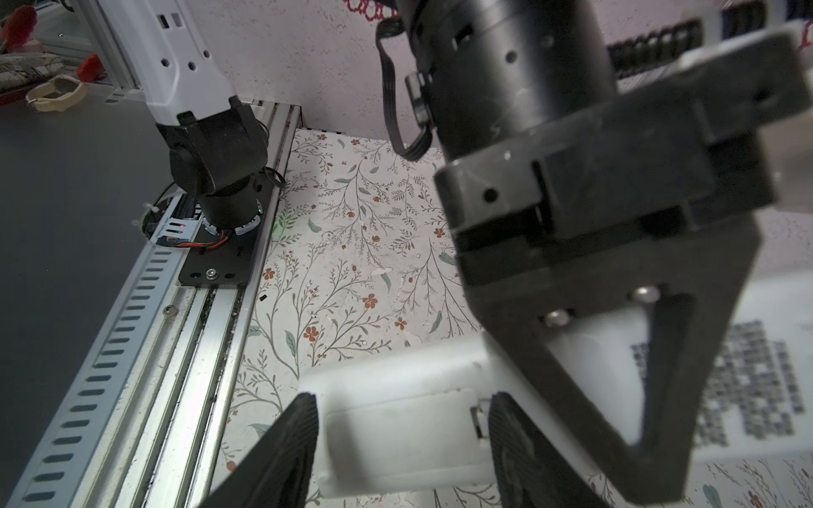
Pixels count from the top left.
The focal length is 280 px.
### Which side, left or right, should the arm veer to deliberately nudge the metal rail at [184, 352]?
left

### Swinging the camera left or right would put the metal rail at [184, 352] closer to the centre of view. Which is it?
left

